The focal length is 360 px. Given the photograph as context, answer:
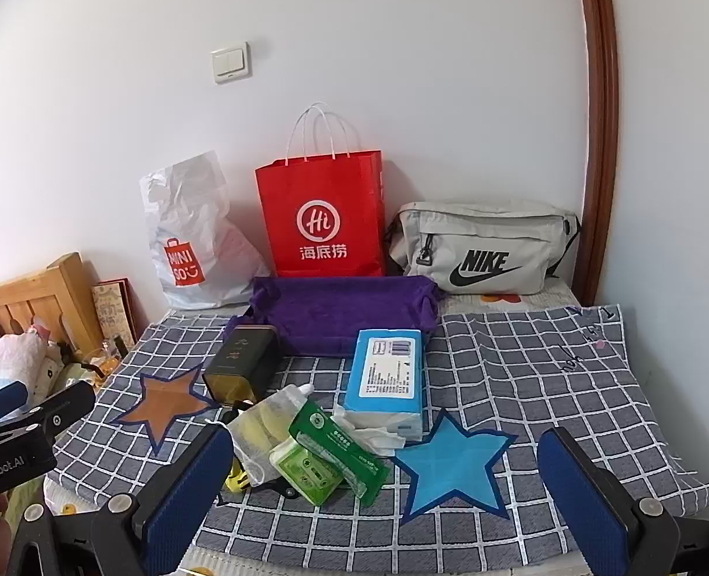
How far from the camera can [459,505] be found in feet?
0.997

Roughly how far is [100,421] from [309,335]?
0.389m

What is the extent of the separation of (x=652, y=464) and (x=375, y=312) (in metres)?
0.513

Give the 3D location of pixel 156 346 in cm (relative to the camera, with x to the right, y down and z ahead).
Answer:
(-39.6, 10.5, 62.9)

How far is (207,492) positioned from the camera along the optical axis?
0.084 meters

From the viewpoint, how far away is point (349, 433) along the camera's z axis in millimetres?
375

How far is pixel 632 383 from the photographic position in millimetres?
401

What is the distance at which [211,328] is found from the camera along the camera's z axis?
66.8cm

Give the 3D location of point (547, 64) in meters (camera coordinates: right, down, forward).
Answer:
(0.395, -0.499, 0.581)

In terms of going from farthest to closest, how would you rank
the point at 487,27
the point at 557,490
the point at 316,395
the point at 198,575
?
the point at 487,27, the point at 316,395, the point at 198,575, the point at 557,490

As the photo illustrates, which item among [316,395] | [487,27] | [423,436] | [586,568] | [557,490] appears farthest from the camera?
[487,27]

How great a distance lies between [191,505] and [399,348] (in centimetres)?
40.5

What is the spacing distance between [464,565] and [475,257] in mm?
526

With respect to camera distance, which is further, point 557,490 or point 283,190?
point 283,190

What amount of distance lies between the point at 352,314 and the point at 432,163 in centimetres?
36.4

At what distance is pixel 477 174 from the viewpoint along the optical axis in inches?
28.32

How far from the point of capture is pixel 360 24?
0.600m

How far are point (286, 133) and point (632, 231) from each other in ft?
2.483

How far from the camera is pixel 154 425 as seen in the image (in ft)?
1.464

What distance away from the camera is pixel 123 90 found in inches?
27.07

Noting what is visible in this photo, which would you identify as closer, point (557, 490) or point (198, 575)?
point (557, 490)

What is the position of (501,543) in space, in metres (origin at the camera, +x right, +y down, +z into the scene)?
(0.138, 0.244, 0.259)

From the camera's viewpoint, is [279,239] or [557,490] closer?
[557,490]
